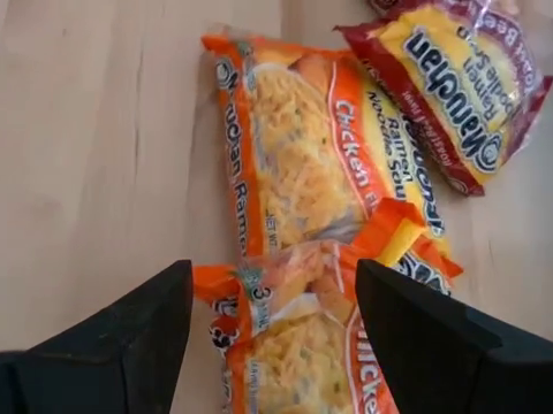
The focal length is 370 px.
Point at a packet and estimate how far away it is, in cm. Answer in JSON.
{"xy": [445, 53], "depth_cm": 18.0}
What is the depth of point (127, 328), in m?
0.065
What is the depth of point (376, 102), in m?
0.190
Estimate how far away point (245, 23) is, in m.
0.211
